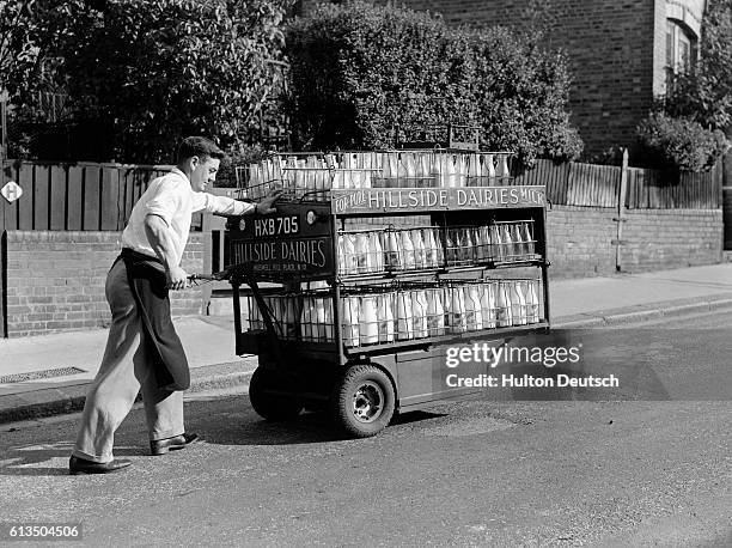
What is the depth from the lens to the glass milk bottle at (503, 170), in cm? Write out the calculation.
Edge pixels: (501, 152), (502, 185)
Real size across the line of sight ~ 24.3 cm
Size in pixels = sqrt((502 - 501)**2 + (185 - 152)**2) = 33 px
Focal length ~ 1020 px
Depth = focal length * real size / size in pixels = 1020 * 24.3 / 33 = 751.1 cm
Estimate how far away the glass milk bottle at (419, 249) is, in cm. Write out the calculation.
Edge pixels: (416, 229), (421, 268)
Real size across the line of sight ~ 27.1 cm
Size in pixels = sqrt((421 - 416)**2 + (268 - 229)**2) = 39 px
Depth = focal length * real size / size in pixels = 1020 * 27.1 / 39 = 708.8 cm
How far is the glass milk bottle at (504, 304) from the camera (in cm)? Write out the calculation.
Edge pixels: (502, 282), (505, 326)
Real size across the line of sight ~ 32.7 cm
Size in pixels = sqrt((505 - 502)**2 + (326 - 282)**2) = 44 px
Depth = focal length * real size / size in pixels = 1020 * 32.7 / 44 = 758.0 cm
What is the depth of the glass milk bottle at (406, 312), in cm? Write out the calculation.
Edge pixels: (403, 291), (405, 339)
Real size across the line of sight ~ 33.2 cm
Size in pixels = sqrt((405 - 403)**2 + (339 - 291)**2) = 48 px
Depth = focal length * real size / size in pixels = 1020 * 33.2 / 48 = 705.5 cm
